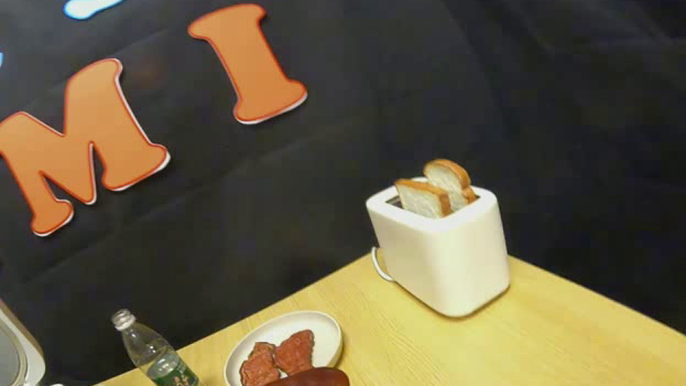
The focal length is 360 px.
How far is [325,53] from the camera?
72.9cm

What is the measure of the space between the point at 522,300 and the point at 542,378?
5.92 inches

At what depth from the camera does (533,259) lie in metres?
0.911

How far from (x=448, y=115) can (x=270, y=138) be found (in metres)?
0.449

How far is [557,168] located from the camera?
75.3cm

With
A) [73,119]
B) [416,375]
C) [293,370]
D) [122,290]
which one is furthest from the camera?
[122,290]

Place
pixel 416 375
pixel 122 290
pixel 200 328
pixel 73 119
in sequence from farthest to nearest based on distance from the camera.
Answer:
pixel 200 328 → pixel 122 290 → pixel 73 119 → pixel 416 375

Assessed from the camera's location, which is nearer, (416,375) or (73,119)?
(416,375)

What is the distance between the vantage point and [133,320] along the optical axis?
1.211 ft

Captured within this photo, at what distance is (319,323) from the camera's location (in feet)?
1.748

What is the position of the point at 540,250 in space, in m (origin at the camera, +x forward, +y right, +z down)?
(0.879, 0.567, 0.156)

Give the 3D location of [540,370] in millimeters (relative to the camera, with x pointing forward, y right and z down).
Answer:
(300, 232, 203)

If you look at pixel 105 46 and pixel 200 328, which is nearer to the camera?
pixel 105 46

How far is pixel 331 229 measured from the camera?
788 millimetres

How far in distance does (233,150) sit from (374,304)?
1.424ft

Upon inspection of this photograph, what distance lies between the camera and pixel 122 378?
55.8 cm

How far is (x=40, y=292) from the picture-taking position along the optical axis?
0.556 meters

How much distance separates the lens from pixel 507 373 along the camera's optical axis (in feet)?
1.042

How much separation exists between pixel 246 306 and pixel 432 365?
499 mm

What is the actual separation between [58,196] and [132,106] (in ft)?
0.875

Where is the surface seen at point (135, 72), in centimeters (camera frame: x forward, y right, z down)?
(59.3, -39.9, -30.0)

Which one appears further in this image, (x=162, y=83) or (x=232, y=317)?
(x=232, y=317)

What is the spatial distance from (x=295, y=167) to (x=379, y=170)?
0.637ft
